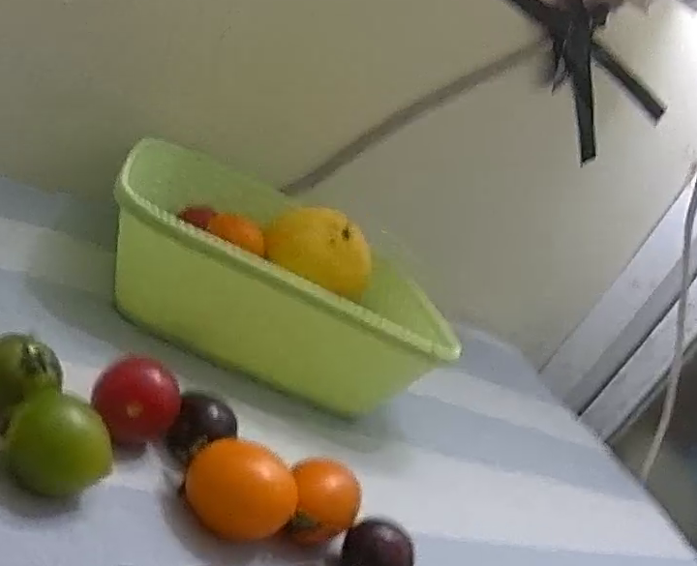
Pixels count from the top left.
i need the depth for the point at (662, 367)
Somewhere near 27.6 in.
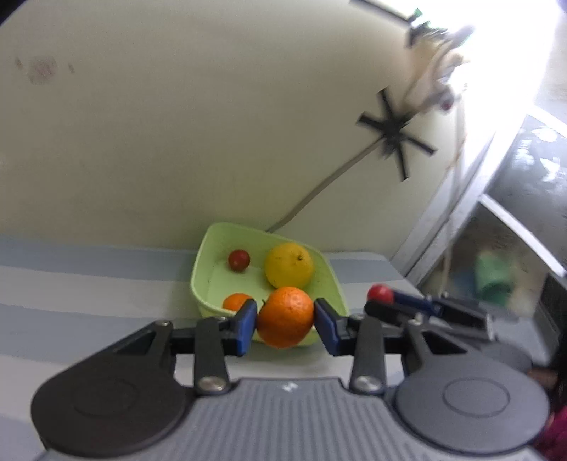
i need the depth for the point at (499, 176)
Somewhere near 18.4 in.
